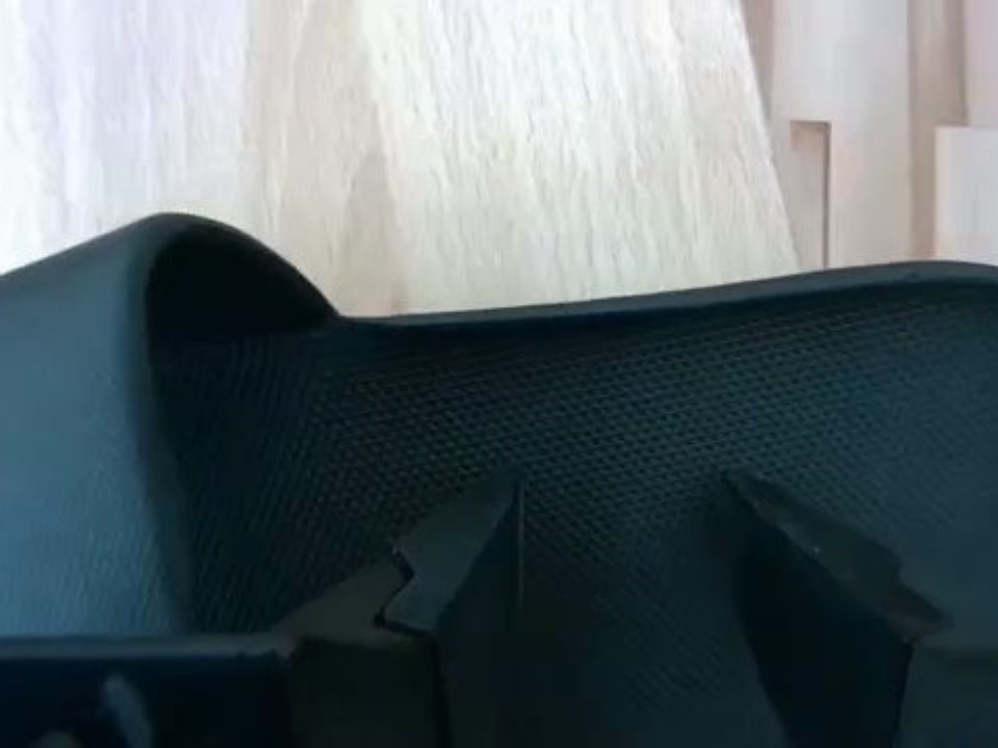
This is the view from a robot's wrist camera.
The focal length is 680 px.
Centering the tool tip on the dark slide calls for a sideways translation of 2.6 inches to the left.
The TCP, moving up or down in the tool frame to center on the dark slide, needs to go 0.9 inches up.
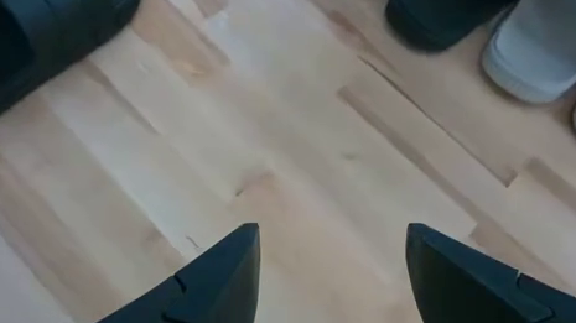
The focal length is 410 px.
Centering the tool tip on the dark slide at (16, 10) calls for a sideways translation of 8.0 inches to the left.
The TCP, moving up or down in the tool frame to center on the dark slide at (16, 10), needs to go 2.5 inches up.
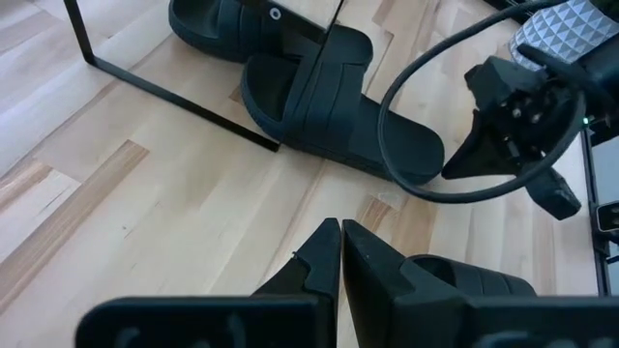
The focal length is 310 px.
Centering the tool tip on the dark slide at (308, 105) calls for a sideways translation of 0.6 inches to the left.
The TCP, moving up or down in the tool frame to center on the dark slide at (308, 105), needs to go 0.6 inches up.
